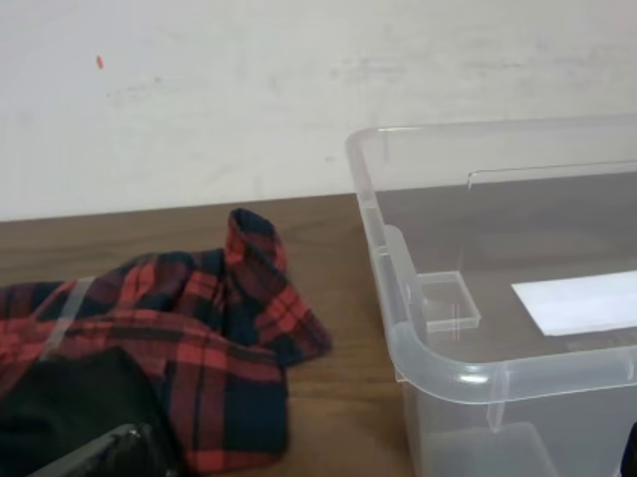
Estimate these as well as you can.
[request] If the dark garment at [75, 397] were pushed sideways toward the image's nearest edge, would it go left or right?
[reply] Left
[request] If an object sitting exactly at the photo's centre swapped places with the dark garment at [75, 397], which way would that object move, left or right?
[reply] Left
